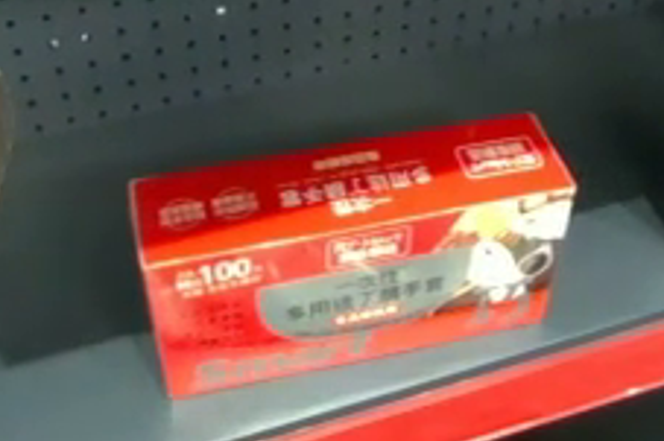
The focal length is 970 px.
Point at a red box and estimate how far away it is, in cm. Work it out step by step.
Pixel: (358, 249)
Endpoints: (145, 291), (570, 212)
Apparent size = √((570 - 145)² + (291 - 212)²) = 432 px
Physical size ≈ 23.7 cm
Depth = focal length × physical size / apparent size = 970 × 23.7 / 432 = 53.2 cm
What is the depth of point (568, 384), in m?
0.608
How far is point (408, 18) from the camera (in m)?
0.785
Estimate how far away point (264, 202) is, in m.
0.520
